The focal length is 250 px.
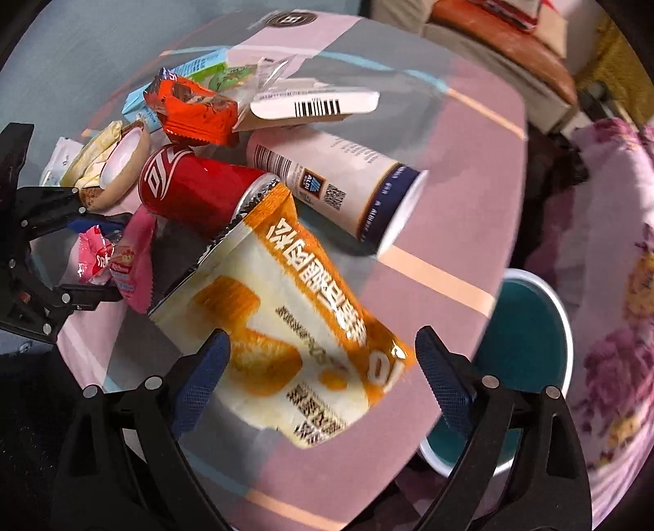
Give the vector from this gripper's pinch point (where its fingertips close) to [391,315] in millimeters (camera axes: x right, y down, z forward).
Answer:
(42, -4, 22)

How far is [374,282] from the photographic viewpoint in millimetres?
156

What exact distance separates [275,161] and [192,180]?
49 mm

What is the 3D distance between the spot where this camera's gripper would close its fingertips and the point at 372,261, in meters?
0.058

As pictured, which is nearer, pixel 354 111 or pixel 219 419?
pixel 354 111

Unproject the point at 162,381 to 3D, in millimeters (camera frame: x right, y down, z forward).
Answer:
(-54, 40, 65)

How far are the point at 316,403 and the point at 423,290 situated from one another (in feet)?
0.315

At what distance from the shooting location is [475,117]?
0.621 feet

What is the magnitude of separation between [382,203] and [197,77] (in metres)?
0.211

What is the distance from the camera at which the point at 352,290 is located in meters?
0.155

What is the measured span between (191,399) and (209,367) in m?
0.017

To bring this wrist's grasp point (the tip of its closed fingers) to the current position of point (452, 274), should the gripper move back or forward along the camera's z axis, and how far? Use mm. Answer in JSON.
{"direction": "forward", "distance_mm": 27}

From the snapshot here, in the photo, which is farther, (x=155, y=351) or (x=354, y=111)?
(x=155, y=351)

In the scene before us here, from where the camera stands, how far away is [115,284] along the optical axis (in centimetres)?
13.3

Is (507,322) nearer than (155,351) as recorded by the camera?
No

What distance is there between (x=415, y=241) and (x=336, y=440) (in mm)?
143

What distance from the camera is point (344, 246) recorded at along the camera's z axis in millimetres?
162

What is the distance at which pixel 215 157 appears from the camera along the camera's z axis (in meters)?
0.183

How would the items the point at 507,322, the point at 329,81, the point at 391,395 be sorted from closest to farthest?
1. the point at 391,395
2. the point at 329,81
3. the point at 507,322

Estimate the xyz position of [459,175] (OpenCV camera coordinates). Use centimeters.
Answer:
(11.0, -7.2, 17.2)

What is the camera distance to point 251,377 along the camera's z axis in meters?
0.121

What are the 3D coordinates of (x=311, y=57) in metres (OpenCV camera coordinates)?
(-0.013, -0.238, 0.217)

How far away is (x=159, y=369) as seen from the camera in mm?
146

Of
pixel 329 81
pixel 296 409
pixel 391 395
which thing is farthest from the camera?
pixel 329 81

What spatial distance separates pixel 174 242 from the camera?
0.168 metres

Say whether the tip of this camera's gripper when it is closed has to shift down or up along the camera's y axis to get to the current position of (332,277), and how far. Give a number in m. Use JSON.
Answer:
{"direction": "up", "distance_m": 0.030}

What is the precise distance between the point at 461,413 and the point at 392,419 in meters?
0.091
